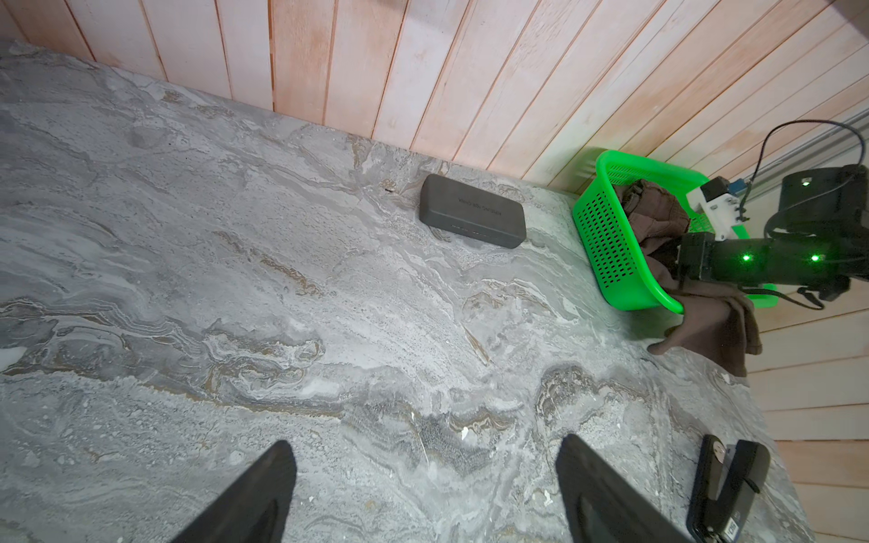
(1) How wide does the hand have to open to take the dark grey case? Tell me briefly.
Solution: 2.7 inches
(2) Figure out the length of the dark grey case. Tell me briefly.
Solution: Around 6.4 inches long.
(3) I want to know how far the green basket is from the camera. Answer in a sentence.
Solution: I'd say 17.6 inches.
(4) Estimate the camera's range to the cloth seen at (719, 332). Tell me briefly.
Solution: 17.6 inches, roughly.
